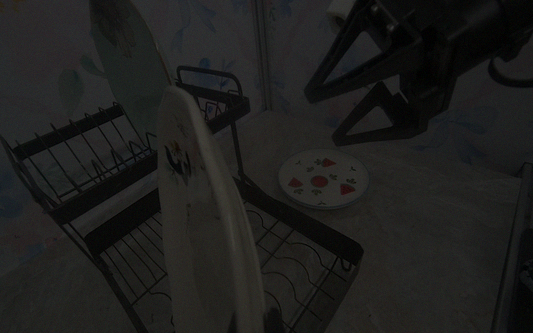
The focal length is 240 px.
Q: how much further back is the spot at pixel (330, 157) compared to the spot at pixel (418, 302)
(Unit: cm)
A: 28
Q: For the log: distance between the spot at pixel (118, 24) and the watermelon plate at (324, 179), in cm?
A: 46
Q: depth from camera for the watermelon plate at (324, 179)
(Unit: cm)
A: 57
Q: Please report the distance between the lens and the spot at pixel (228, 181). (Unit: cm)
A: 9
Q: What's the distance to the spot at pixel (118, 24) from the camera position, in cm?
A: 30
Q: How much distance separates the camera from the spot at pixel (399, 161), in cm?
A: 60
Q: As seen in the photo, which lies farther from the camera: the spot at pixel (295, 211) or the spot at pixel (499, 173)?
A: spot at pixel (499, 173)
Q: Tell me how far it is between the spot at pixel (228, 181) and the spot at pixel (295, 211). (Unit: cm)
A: 34
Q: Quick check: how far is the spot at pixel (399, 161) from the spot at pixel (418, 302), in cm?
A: 34
